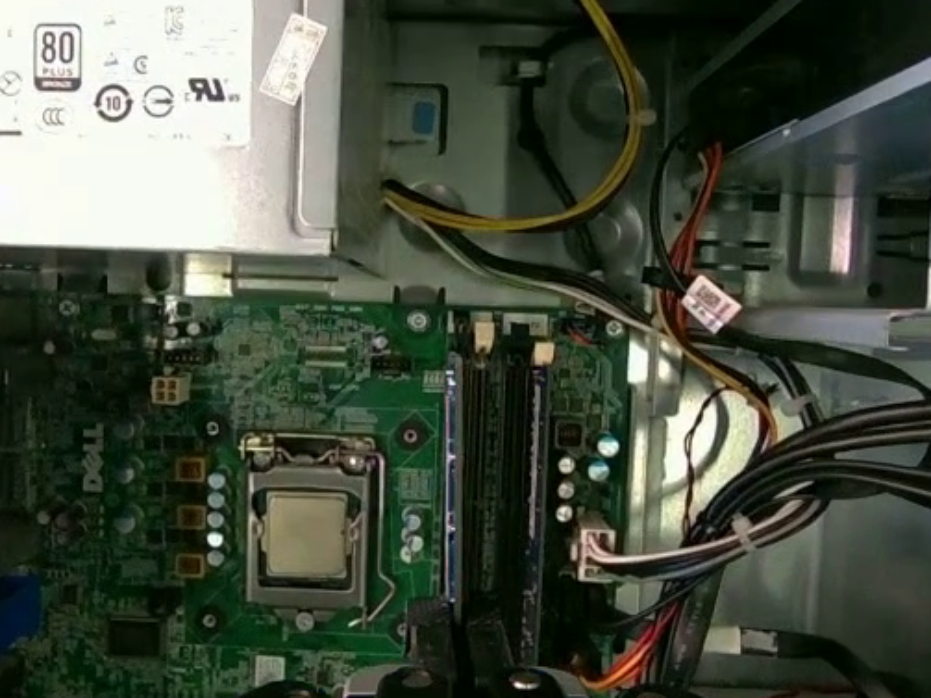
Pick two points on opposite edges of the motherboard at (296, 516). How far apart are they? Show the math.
Physical span ≈ 20.8 cm
Endpoints: (25, 509), (572, 525)
Span in the image = √((572 - 25)² + (525 - 509)²) = 547 px
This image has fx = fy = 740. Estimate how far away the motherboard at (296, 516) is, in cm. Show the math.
Distance = focal length × physical span / span in the image = 740 × 20.8 / 547 = 28.1 cm
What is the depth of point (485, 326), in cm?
26.3
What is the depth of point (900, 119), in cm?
16.1
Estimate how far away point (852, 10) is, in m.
0.166
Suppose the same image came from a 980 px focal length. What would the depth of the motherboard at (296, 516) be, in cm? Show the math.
Distance = focal length × physical span / span in the image = 980 × 20.8 / 547 = 37.3 cm
